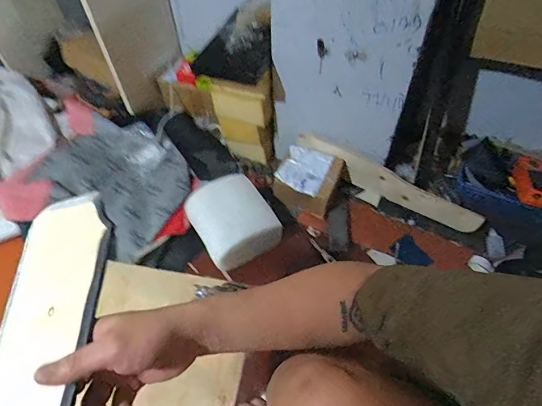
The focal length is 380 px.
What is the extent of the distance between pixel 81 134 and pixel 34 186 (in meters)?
0.228

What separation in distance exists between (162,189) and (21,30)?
767 mm

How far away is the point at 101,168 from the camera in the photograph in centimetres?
112.3

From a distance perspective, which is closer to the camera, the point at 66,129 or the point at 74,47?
the point at 66,129

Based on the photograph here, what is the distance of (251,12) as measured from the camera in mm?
873

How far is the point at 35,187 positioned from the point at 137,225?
31.7cm

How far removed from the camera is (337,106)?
37.11 inches

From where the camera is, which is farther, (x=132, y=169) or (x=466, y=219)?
(x=132, y=169)

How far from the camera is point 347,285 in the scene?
416 millimetres

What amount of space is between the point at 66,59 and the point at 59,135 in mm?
339

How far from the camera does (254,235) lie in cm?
93.4

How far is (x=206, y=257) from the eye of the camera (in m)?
0.956

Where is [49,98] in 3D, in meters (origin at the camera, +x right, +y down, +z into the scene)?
(-0.749, -0.353, 1.291)

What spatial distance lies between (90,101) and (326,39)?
0.801 meters

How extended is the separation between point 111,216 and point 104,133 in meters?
0.296

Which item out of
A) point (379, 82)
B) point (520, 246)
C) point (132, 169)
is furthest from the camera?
point (132, 169)

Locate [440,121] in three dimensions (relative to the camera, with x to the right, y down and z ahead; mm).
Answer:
(514, -249, 1159)

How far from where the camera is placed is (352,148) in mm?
1019

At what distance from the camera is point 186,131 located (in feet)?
3.961

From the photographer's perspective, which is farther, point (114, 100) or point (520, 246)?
point (114, 100)

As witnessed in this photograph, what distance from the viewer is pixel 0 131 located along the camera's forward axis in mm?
1141

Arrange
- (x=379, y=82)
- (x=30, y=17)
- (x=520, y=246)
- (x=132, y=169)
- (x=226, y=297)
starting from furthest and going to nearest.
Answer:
1. (x=30, y=17)
2. (x=132, y=169)
3. (x=520, y=246)
4. (x=379, y=82)
5. (x=226, y=297)

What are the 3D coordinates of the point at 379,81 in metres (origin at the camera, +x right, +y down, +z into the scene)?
(0.241, -0.270, 0.845)
